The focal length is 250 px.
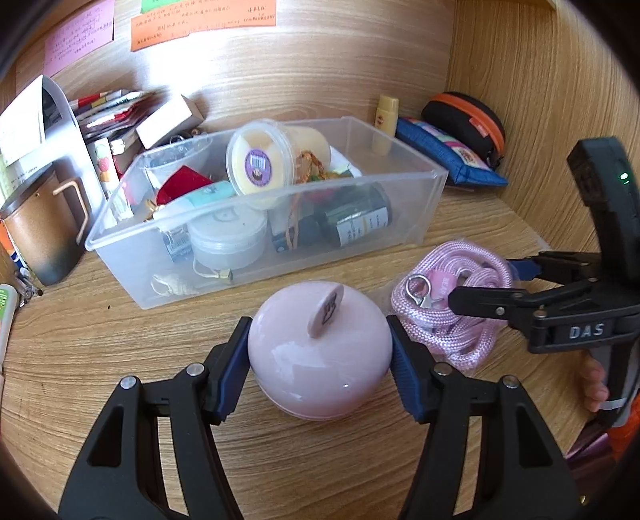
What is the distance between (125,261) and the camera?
114 mm

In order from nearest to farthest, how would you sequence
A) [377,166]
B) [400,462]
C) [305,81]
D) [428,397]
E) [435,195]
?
[428,397], [400,462], [435,195], [377,166], [305,81]

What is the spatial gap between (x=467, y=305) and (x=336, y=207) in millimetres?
101

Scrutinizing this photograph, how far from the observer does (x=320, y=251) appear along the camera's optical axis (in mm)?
178

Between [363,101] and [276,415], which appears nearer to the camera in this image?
[276,415]

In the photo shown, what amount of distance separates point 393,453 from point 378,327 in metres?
0.08

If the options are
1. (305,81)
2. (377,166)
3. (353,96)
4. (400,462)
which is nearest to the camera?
(400,462)

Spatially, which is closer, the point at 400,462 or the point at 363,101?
the point at 400,462

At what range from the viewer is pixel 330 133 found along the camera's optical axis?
26.9cm

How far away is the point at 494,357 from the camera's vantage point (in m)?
0.14

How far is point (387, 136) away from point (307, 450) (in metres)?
0.26

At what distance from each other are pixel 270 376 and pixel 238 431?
0.06 meters

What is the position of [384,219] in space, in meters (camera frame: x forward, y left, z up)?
(0.177, -0.048, 0.029)

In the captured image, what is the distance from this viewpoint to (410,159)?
19.4 centimetres

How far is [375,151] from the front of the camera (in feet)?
0.79

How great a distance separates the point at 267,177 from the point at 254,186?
18mm

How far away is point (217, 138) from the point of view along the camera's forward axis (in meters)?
0.22

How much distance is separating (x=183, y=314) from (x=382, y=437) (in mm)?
153

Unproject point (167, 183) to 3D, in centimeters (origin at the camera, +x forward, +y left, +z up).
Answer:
(20.2, 15.1, 7.5)

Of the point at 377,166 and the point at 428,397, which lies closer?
the point at 428,397

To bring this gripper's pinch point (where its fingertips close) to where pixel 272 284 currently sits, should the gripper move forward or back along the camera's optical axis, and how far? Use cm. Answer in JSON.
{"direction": "forward", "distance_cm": 4.9}

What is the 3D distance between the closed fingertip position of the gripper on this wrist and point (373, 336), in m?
0.04

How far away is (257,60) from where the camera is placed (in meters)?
0.25

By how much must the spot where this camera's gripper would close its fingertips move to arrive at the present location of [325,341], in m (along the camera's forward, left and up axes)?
(-0.045, -0.002, 0.005)

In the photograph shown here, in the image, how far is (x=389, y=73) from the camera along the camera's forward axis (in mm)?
313

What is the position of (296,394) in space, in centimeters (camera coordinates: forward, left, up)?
(7.9, 0.9, -4.9)

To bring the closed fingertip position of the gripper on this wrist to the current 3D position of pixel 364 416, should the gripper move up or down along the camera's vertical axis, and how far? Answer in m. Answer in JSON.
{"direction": "down", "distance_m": 0.053}
